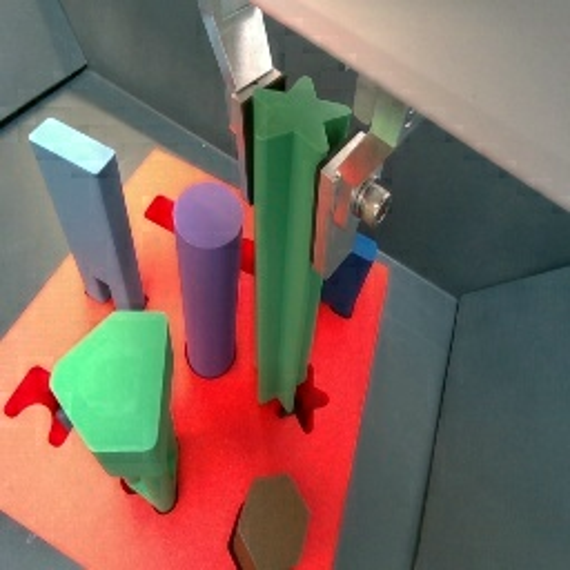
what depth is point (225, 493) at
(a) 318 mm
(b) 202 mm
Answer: (b)
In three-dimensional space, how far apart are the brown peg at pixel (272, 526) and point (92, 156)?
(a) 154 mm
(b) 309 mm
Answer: (a)
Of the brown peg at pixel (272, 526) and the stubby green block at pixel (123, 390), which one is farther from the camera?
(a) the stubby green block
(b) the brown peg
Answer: (b)
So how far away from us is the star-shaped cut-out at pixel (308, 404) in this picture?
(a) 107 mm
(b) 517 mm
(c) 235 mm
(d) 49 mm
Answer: (c)
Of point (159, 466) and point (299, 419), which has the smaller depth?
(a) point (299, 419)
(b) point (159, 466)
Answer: (b)
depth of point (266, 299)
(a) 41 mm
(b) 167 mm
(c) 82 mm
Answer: (b)
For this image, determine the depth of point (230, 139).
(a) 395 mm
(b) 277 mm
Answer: (a)
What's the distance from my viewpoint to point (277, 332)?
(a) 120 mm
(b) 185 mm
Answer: (b)
